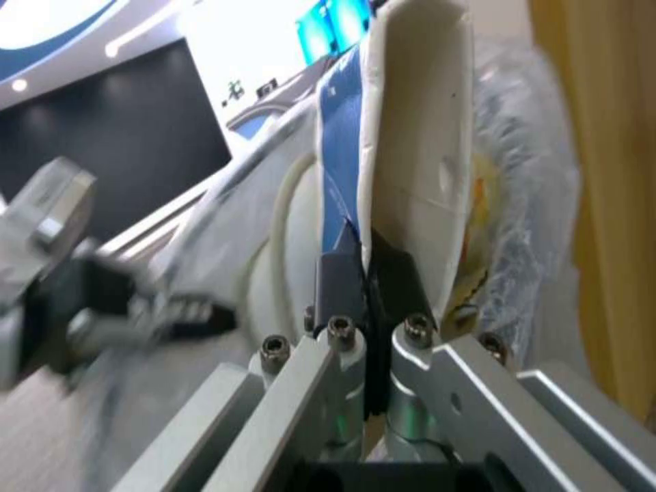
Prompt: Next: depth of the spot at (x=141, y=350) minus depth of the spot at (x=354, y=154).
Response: approximately 0.103 m

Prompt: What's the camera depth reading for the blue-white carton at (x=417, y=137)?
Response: approximately 0.127 m

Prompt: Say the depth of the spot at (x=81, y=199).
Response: approximately 0.217 m

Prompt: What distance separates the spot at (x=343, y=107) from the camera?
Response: approximately 0.131 m

